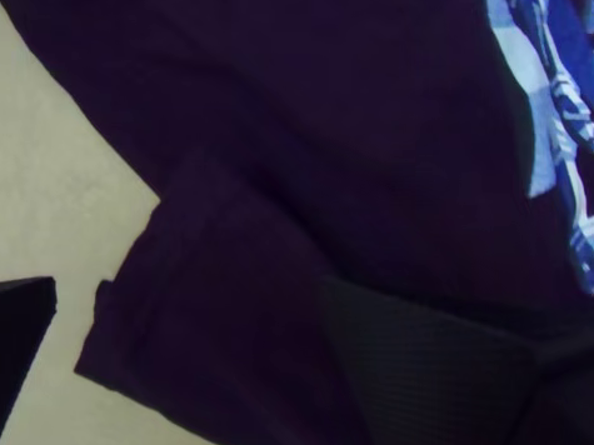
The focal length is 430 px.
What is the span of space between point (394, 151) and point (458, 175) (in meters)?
0.03

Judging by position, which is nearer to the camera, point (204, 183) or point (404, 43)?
point (404, 43)

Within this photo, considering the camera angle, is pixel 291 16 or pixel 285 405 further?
pixel 285 405

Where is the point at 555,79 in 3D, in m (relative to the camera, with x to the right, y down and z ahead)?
(0.112, -0.054, 0.149)

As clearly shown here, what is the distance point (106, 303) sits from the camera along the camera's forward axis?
0.19 metres

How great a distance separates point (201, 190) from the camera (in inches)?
6.83

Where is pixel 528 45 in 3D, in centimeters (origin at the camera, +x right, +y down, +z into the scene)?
(9.6, -6.4, 14.2)

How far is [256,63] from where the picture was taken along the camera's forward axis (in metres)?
0.16

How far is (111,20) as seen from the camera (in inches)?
6.62

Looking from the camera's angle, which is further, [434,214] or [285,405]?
[285,405]

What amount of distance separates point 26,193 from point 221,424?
6.02 inches

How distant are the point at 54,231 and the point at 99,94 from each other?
0.07 metres

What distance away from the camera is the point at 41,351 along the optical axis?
0.644 ft

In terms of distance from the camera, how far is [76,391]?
19.9 cm

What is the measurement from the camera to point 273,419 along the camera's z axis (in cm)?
17.9

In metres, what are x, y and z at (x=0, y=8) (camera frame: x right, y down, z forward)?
(-0.161, -0.121, 0.176)

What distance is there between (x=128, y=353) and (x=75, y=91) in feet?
0.42

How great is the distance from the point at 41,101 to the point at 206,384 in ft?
0.53

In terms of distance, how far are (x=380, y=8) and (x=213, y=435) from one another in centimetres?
20.7

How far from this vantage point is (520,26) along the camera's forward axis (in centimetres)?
14.2

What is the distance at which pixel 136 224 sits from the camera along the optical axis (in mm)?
189
